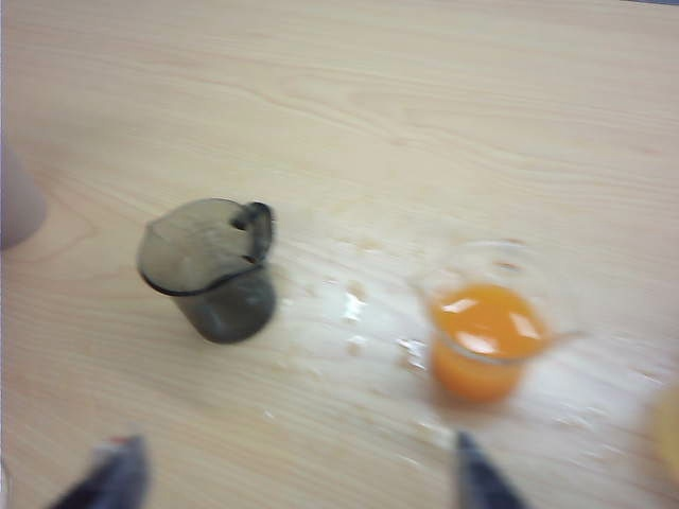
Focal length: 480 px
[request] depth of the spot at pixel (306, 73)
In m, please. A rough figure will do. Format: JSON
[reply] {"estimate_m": 0.41}
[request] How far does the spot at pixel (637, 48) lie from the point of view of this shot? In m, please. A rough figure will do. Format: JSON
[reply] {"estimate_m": 0.38}
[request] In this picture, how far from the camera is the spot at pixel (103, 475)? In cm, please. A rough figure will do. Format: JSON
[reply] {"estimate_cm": 8}
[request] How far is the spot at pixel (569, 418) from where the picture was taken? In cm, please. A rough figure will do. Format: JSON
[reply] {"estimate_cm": 23}
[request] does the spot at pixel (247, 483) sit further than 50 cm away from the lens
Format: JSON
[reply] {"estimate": false}
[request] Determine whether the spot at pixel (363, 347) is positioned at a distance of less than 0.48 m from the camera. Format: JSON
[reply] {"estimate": true}
